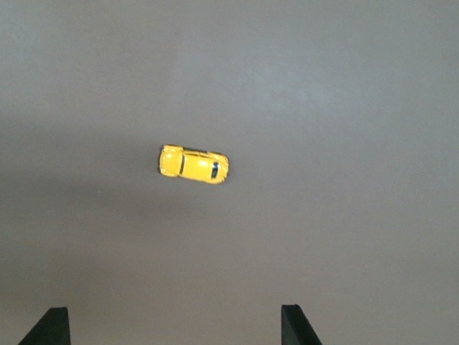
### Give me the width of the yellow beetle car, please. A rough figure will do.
Close to 0.04 meters.

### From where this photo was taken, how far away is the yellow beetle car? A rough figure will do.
0.53 meters from the camera.

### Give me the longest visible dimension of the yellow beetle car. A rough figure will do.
Maybe 0.10 meters.

